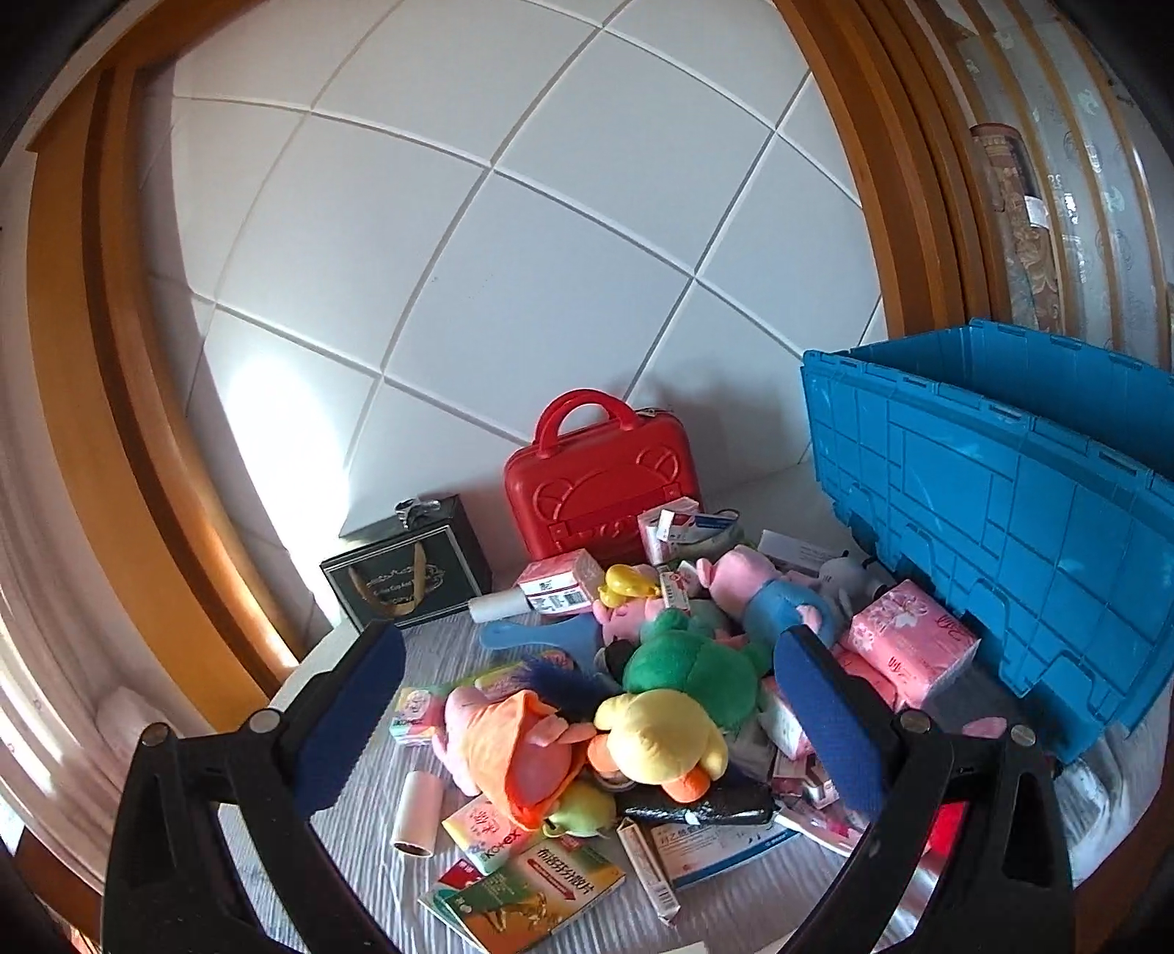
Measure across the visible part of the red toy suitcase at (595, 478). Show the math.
Physical span ≈ 29.3 cm
Opposite edges: (506, 498), (693, 458)
Span in pixels = sqrt((693 - 506)^2 + (498 - 458)^2) = 191 px
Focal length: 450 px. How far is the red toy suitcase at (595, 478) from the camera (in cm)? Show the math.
Depth = focal length * physical span / span in pixels = 450 * 29.3 / 191 = 69.0 cm
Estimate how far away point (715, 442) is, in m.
0.874
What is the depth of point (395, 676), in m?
0.098
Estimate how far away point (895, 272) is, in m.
0.686
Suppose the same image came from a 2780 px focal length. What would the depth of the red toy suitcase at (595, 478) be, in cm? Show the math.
Depth = focal length * physical span / span in pixels = 2780 * 29.3 / 191 = 426.5 cm
